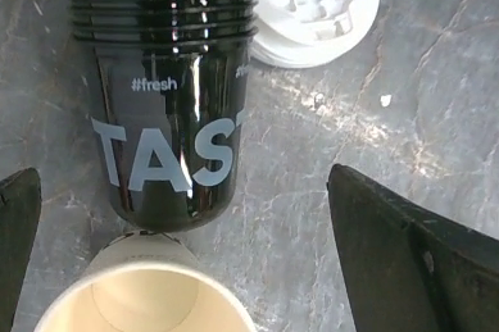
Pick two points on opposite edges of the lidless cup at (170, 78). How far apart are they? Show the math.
True span ≈ 6.8 cm
Edges: (89, 81), (245, 76)
Span in the image = sqrt((245 - 89)^2 + (81 - 76)^2) = 156 px
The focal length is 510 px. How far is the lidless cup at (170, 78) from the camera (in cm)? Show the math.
Depth = focal length * true span / span in the image = 510 * 6.8 / 156 = 22.2 cm
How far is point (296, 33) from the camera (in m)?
0.26
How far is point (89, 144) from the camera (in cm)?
28.8
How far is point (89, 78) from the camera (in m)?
0.22
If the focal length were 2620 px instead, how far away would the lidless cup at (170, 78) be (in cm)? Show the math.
Depth = focal length * true span / span in the image = 2620 * 6.8 / 156 = 114.2 cm
